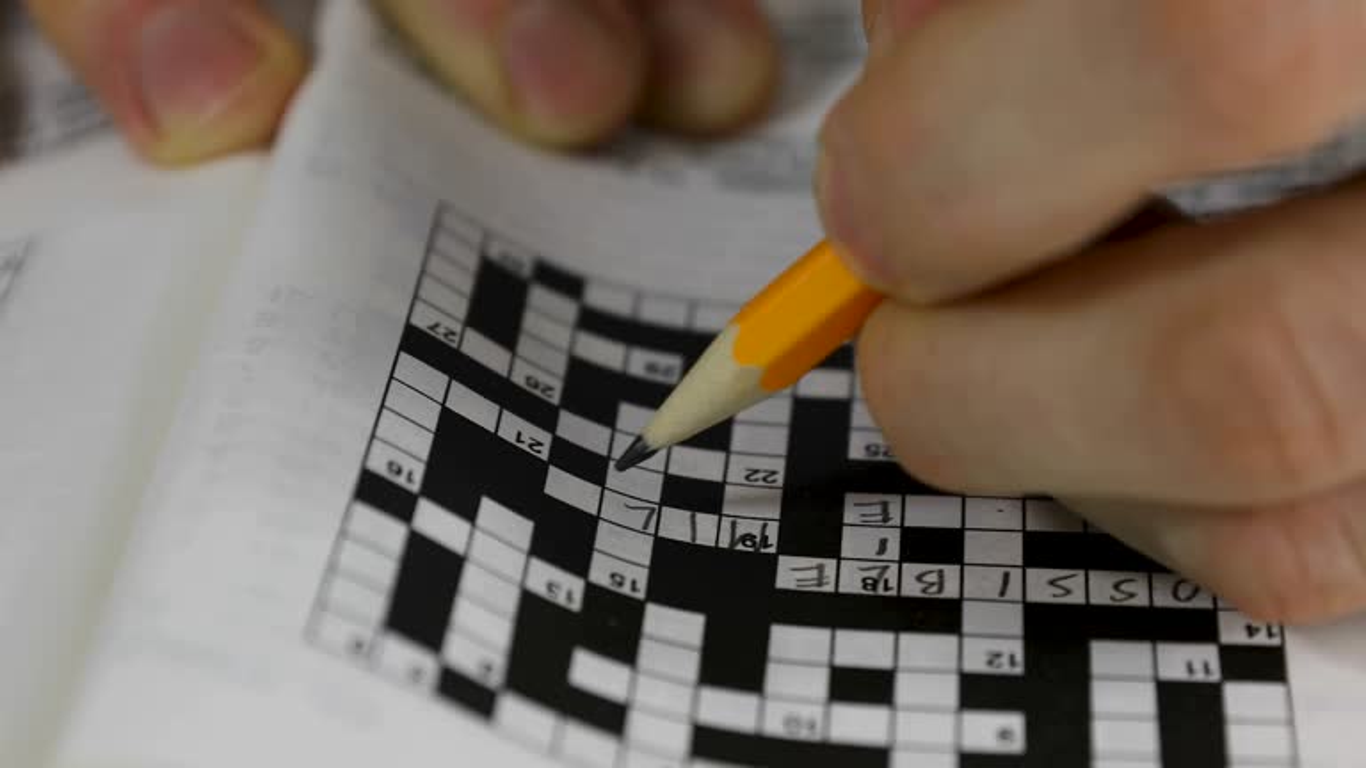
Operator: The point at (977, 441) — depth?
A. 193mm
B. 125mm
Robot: A
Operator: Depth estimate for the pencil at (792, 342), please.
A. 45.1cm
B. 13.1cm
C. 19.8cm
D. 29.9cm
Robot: C
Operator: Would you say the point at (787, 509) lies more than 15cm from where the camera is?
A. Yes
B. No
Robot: A
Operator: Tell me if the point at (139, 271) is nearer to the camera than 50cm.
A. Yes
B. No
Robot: A
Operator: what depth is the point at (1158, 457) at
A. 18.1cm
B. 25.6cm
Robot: A
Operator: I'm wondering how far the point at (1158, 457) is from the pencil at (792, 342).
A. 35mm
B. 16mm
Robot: A
